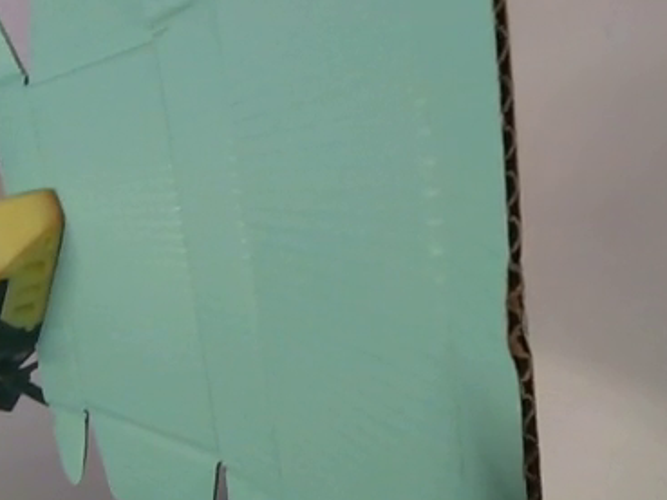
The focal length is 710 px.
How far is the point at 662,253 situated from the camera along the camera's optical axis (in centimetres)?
41.1

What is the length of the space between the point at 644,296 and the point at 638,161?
11.3 cm

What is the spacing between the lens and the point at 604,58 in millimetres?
575

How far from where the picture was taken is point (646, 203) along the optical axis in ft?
1.464

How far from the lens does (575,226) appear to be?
501 mm

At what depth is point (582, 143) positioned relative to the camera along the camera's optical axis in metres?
0.544

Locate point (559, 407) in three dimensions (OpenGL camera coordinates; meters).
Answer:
(0.141, -0.098, -0.424)

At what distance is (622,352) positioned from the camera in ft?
1.315

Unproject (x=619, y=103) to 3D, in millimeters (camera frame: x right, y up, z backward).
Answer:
(219, 113, -528)

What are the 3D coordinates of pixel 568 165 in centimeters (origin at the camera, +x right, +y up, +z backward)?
(18.6, 6.7, -54.7)

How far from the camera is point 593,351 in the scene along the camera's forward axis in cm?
42.3

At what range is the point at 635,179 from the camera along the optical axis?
0.467 metres

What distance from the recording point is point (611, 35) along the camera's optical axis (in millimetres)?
586
